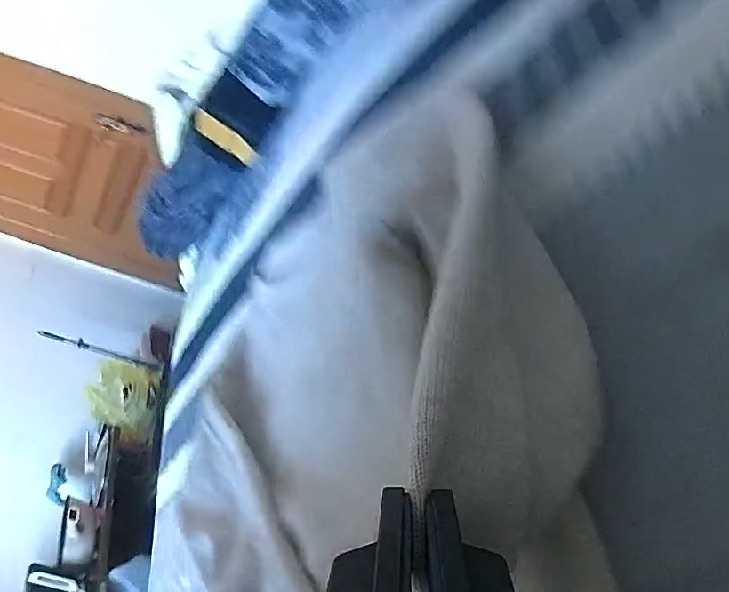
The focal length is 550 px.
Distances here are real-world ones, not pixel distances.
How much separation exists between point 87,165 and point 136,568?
5.229 feet

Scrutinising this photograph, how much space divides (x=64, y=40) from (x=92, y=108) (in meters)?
0.319

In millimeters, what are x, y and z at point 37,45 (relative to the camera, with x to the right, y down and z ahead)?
(-1207, -947, 1590)

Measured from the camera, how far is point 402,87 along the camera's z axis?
54.5 cm

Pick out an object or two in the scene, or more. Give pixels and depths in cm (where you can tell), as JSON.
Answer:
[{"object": "wooden door", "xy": [6, 140], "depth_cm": 186.5}, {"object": "beige garment", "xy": [488, 371]}]

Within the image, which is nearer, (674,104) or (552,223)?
(674,104)

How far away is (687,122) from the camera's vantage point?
9.03 inches

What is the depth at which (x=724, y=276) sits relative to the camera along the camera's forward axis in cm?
19.2

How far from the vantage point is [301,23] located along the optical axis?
82.2 cm

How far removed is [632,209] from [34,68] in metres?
2.149

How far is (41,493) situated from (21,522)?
145 mm

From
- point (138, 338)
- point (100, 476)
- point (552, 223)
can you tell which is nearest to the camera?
point (552, 223)

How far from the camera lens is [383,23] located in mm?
672

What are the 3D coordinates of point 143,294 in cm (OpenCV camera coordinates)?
(-111.0, -2.6, 258.4)

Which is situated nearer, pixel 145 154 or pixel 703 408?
pixel 703 408

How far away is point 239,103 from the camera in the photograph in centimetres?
94.6

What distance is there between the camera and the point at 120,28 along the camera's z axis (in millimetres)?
1621

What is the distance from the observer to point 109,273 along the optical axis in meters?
2.523
